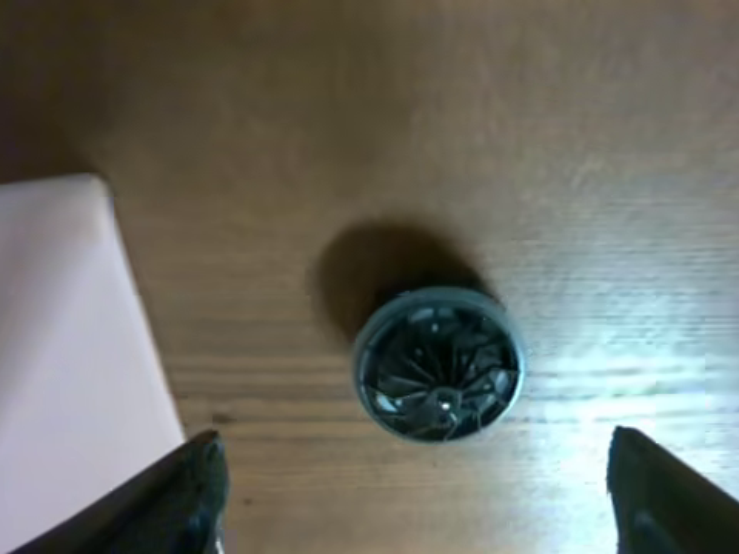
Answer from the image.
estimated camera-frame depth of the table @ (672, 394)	17 cm
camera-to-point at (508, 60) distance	13 cm
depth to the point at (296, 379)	18 cm
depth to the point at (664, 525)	7 cm
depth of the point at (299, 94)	14 cm
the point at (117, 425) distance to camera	18 cm
